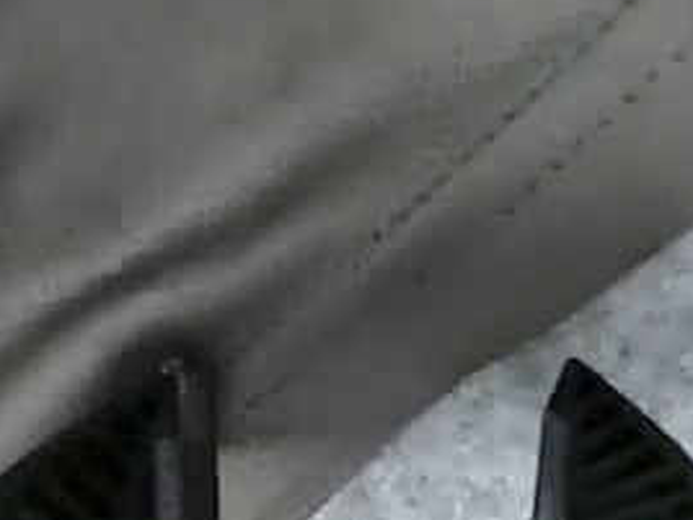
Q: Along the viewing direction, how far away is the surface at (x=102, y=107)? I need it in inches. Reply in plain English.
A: 4.7 in or so.
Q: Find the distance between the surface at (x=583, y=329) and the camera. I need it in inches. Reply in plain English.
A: The camera is 5.0 in from the surface at (x=583, y=329).
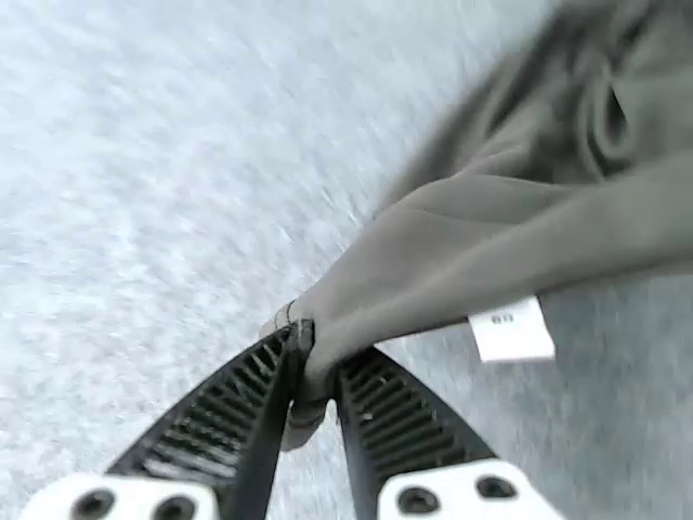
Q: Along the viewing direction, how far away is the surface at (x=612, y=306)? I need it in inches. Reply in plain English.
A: 11.2 in or so.
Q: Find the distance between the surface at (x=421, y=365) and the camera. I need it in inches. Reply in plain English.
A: The camera is 11.9 in from the surface at (x=421, y=365).
